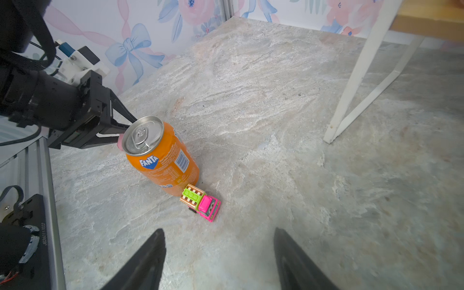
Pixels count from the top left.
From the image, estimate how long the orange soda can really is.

10.5 cm

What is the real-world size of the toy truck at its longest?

5.4 cm

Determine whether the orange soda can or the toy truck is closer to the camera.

The orange soda can

